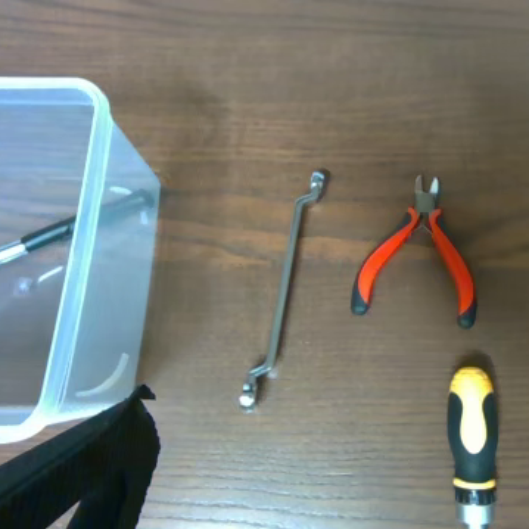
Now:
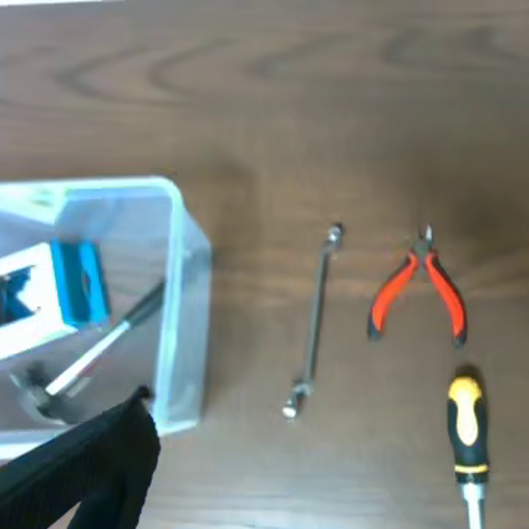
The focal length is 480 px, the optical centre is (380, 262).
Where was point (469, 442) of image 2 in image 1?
[474, 451]
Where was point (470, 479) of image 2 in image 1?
[474, 498]
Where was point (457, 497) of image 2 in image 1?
[456, 518]
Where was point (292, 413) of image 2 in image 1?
[249, 401]
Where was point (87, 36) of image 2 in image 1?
out of view
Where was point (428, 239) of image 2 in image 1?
[432, 194]
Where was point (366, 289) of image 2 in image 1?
[352, 251]
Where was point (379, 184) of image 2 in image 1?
[376, 125]
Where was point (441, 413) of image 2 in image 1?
[439, 410]
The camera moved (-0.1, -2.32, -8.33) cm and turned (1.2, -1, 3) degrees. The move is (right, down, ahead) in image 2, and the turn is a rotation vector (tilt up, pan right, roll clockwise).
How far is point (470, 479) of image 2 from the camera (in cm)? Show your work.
Same point in image 1: (474, 498)
Lens distortion: small
Without the rotation = (474, 498) rotated by (-1.2, 1, -3) degrees = (496, 506)
Parallax in y = 506 - 479 = 27 px
Pixels from centre = 506 - 262 = 244 px
Depth = (focal length × move down - pixels from centre × move ahead) / parallax = (480 × (-2.32) - 244 × (-8.33)) / 27 = (-1113.6 - (-2032.52)) / 27 = 918.92 / 27 = 34.0 cm
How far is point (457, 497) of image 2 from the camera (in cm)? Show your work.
Same point in image 1: (456, 518)
Lens distortion: small
Without the rotation = (456, 518) rotated by (-1.2, 1, -3) degrees = (479, 527)
Parallax in y = 527 - 497 = 30 px
Pixels from centre = 527 - 262 = 265 px
Depth = (focal length × move down - pixels from centre × move ahead) / parallax = (480 × (-2.32) - 265 × (-8.33)) / 30 = (-1113.6 - (-2207.45)) / 30 = 1093.85 / 30 = 36.5 cm
